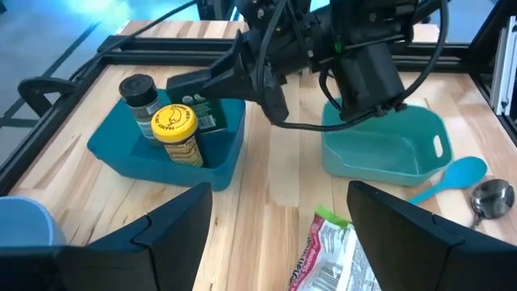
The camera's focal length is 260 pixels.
Operator: left shift needed to align gripper with the blue tray at x=119, y=145? Reply YES or NO.
Robot: YES.
Operator: offset fingertips→the dark-lidded jar at x=137, y=88, gripper frame, all three axes
Measure in centimeters.
Robot: Left: 16.6 cm; up: 1.4 cm; forward: 23.7 cm.
Operator: Do we move right or left to line up with the packet at x=333, y=267?
Robot: Right.
Operator: Estimate how far the yellow-lidded jar at x=174, y=120 sits to the left or right of the gripper tips. Measure in centimeters.
Robot: Left: 10.4 cm.
Operator: Approach-axis distance from fingertips to the blue tray at x=119, y=145, please. Measure in centimeters.
Robot: Roughly 25.7 cm.
